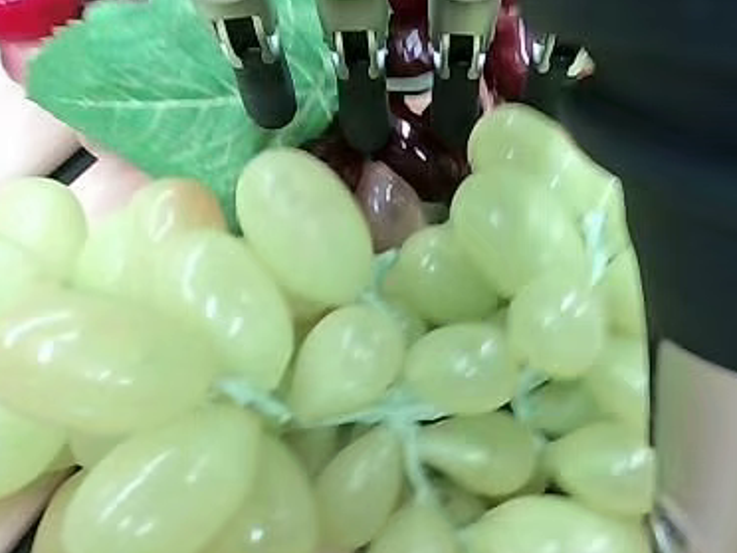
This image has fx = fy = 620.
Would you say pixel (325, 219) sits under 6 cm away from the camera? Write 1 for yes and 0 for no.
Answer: 0
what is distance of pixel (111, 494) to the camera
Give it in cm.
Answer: 9.6 cm
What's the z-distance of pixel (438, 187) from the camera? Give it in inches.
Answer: 7.0 in
